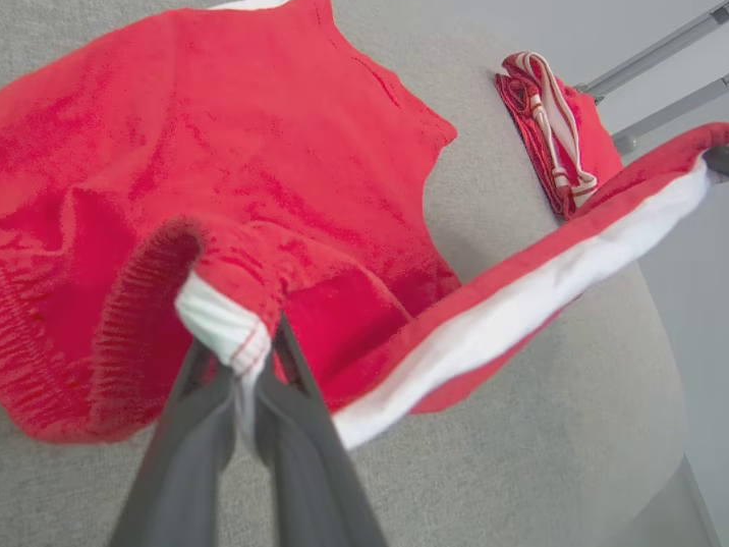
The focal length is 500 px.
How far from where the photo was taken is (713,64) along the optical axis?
3.889 feet

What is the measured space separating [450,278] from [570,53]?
1042mm

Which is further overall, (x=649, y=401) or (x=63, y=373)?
(x=649, y=401)

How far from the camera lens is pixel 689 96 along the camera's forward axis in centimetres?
121.9

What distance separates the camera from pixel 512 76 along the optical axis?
512mm

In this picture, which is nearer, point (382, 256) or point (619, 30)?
point (382, 256)

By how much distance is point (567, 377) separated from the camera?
0.397 meters

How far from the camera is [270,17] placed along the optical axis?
29.6cm

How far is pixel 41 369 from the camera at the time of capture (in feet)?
0.470

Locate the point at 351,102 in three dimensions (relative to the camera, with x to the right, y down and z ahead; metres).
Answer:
(-0.008, -0.107, 0.316)

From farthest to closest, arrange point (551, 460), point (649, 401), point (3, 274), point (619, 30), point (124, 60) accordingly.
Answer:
point (619, 30), point (649, 401), point (551, 460), point (124, 60), point (3, 274)

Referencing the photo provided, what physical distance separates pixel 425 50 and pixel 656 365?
36.6 cm

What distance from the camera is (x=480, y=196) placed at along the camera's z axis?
1.282ft

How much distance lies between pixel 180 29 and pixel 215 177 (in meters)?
0.083

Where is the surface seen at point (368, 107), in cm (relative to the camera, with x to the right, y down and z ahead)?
(0.2, -10.6, 32.5)

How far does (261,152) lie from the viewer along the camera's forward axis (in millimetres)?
250

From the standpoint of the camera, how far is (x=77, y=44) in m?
0.206

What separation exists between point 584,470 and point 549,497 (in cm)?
5.3

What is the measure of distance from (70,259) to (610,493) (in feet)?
1.312

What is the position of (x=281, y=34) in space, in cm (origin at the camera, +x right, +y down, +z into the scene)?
(-4.9, -14.5, 29.8)

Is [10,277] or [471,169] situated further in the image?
[471,169]

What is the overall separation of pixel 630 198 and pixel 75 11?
0.861 feet

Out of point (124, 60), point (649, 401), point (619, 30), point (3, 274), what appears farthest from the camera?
point (619, 30)
